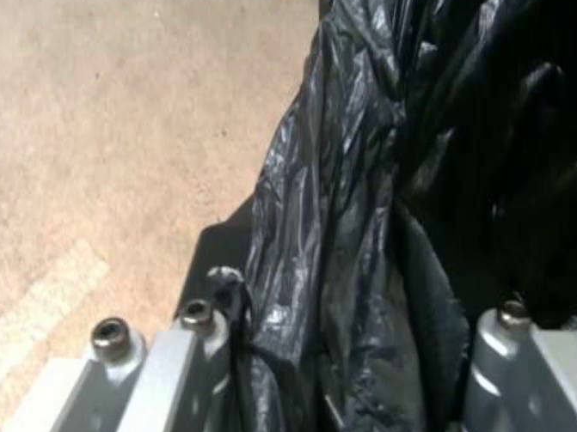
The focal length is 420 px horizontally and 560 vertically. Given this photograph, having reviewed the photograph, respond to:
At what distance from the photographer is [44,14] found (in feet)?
1.509

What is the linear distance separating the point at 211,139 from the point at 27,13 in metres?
0.266

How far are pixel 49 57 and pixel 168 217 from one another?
21.2 centimetres

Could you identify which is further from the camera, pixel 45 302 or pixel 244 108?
pixel 244 108

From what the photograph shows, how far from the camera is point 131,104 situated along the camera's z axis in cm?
39.5

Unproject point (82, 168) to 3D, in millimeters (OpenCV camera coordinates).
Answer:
(-182, -31, 371)

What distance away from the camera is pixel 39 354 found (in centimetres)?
31.4

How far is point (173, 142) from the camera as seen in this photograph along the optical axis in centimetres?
37.3

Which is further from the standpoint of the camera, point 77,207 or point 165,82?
point 165,82

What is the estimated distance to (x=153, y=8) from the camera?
0.446m

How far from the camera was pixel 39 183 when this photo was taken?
0.369 meters

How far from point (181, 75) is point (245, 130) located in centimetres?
8.5

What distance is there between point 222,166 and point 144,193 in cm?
6.8

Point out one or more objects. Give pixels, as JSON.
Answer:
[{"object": "crinkly black bag", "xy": [349, 203]}]

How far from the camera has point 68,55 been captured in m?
0.430

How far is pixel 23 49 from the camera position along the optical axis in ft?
1.445

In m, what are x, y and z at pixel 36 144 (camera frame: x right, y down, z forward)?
(-0.232, -0.049, 0.387)

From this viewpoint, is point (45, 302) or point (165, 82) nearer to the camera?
point (45, 302)
